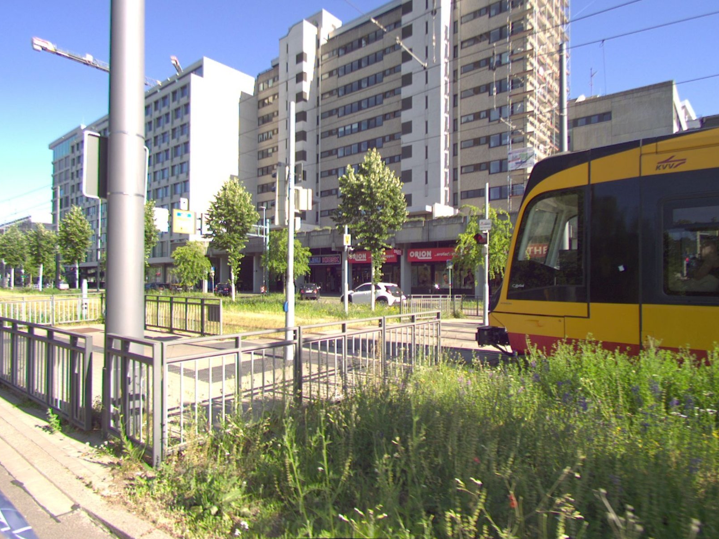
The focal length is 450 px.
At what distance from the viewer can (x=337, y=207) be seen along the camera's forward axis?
61.9 metres

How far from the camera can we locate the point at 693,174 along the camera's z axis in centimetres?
543

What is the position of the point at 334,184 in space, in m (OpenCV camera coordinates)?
(-3.57, -11.54, 62.41)

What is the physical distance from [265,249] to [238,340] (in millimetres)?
35088

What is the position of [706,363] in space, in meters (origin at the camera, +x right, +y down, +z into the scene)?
(3.90, 1.03, 5.23)

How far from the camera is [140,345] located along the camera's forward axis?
391 inches

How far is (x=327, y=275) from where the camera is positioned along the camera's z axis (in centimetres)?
5461

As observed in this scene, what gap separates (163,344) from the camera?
10.1 meters

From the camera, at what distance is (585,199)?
6.26 metres

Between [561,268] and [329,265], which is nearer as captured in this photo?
[561,268]

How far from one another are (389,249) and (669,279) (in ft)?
45.2

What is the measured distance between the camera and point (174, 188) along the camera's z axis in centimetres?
6758

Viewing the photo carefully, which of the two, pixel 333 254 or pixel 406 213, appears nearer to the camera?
pixel 406 213

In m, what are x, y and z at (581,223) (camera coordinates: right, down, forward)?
(3.03, -0.61, 6.27)

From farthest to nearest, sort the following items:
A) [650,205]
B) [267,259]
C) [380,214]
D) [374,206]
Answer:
[267,259] > [380,214] > [374,206] > [650,205]

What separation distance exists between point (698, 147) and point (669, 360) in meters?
2.52

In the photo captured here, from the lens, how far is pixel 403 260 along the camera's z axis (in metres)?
41.3

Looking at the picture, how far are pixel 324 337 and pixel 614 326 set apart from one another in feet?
24.4

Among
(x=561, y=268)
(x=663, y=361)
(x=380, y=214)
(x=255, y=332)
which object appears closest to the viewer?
(x=663, y=361)

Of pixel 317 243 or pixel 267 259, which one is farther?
pixel 317 243

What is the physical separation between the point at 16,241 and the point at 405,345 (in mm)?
56030

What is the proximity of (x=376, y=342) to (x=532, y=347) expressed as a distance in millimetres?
4808

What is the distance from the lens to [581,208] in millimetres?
6285
